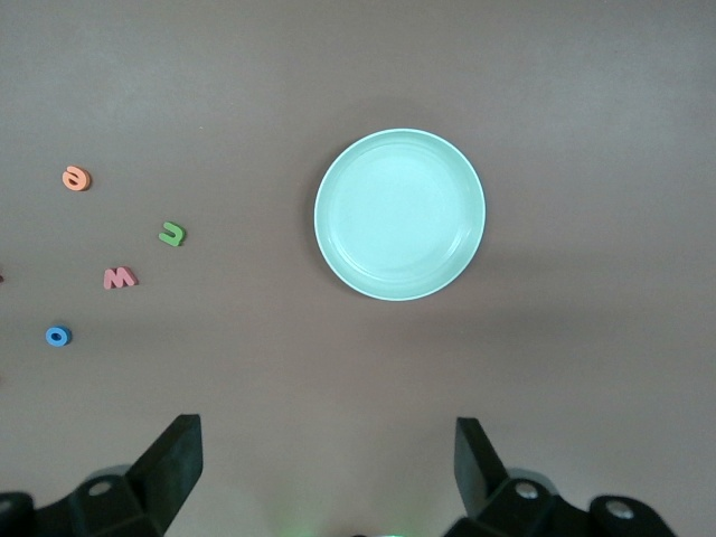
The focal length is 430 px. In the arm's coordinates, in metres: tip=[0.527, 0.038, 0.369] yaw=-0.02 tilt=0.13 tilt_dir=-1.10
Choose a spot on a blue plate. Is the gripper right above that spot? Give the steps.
Blue plate: at (398, 215)
Where the gripper would land: (330, 254)
Offset right in the picture ≈ 0.082 m
Offset up in the picture ≈ 0.042 m
Picture right, in the arm's axes = (cos(yaw), sin(yaw)) = (cos(-0.02), sin(-0.02)) = (1.000, -0.020)
Picture up, in the arm's axes = (-sin(yaw), cos(yaw)) = (0.020, 1.000)
Move = offset right × picture right + offset up × picture up = 0.082 × (1.000, -0.020) + 0.042 × (0.020, 1.000) = (0.083, 0.040) m
Goal = tip + move = (0.527, 0.038) + (0.083, 0.040) = (0.610, 0.078) m
Length of the move = √(0.083² + 0.040²) = 0.092 m
Lined up (within 0.02 m)? 0.092 ≥ 0.02, so no
